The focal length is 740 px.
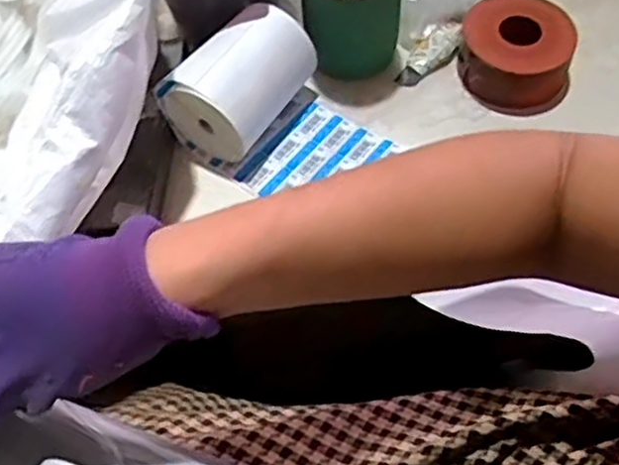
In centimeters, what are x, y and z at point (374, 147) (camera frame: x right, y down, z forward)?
(5.6, -7.2, 62.1)

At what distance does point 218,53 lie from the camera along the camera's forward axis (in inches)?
22.81

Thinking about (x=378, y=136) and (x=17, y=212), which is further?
(x=378, y=136)

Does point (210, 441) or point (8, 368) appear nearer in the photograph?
point (8, 368)

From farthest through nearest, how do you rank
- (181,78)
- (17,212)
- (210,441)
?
(181,78) > (210,441) > (17,212)

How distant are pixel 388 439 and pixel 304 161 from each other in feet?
0.805

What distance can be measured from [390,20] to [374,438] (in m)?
0.353

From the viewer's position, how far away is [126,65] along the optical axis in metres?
0.475

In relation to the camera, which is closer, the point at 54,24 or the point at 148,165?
the point at 54,24

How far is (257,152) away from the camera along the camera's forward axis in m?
0.630

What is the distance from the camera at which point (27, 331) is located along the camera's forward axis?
11.67 inches

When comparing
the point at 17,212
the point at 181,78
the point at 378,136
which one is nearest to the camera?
the point at 17,212

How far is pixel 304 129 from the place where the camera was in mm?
641

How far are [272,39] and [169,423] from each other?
30.3 centimetres

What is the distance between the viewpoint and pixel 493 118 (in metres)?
0.640

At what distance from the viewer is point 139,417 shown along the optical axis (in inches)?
20.80

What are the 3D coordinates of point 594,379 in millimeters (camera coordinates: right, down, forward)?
(285, 146, 723)

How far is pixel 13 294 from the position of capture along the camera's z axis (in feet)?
0.970

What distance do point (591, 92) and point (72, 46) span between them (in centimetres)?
46.0

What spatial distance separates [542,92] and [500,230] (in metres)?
0.308

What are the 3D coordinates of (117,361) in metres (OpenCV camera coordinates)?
(-0.077, 0.051, 0.303)

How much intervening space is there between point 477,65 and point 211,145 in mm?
237

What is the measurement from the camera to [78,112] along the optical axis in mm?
462
